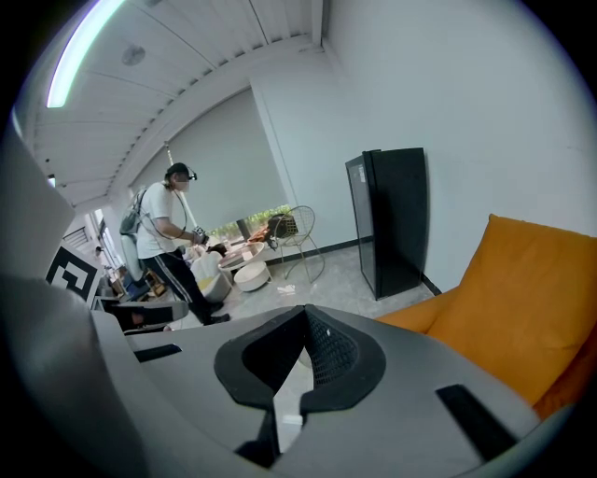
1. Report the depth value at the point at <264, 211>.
Estimated at 194.2 cm.
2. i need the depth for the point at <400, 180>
About 66.4 cm.
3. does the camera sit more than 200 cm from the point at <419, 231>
No
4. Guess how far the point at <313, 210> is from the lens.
About 170.1 cm from the camera.
